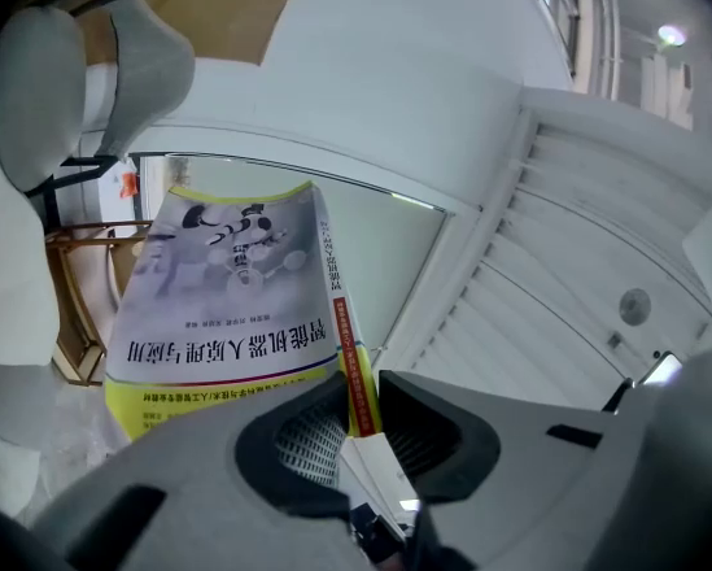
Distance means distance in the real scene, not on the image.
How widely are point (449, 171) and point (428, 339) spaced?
1.678 metres

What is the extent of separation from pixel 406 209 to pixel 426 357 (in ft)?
5.591

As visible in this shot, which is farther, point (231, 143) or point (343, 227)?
point (343, 227)

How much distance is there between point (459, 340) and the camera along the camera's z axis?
1792mm

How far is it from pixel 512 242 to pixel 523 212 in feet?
0.850

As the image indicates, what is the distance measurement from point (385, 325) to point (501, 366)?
116.6 cm

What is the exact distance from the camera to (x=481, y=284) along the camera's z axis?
159.0 cm

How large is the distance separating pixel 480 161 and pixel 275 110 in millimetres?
1286

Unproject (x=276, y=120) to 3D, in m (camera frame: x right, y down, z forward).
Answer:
(-0.298, -0.614, 0.569)

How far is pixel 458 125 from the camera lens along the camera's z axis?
850 millimetres

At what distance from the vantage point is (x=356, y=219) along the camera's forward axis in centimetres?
117.6

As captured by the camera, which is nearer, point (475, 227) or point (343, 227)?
point (343, 227)

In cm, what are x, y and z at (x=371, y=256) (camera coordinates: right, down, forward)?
(11.2, -21.0, 139.2)

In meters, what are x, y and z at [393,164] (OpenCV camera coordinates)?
(0.186, -0.607, 0.873)

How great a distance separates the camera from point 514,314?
52.69 inches

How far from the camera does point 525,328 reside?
4.104 ft

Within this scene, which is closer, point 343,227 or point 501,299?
point 343,227

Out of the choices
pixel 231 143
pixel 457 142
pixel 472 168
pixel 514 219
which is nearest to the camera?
pixel 231 143

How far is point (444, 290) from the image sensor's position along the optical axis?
1713 mm

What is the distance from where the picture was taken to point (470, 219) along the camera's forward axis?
139.1 cm

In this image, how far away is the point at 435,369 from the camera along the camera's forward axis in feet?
6.751

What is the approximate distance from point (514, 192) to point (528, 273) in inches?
26.50

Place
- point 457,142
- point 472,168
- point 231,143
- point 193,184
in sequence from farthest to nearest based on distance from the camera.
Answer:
point 472,168, point 457,142, point 193,184, point 231,143
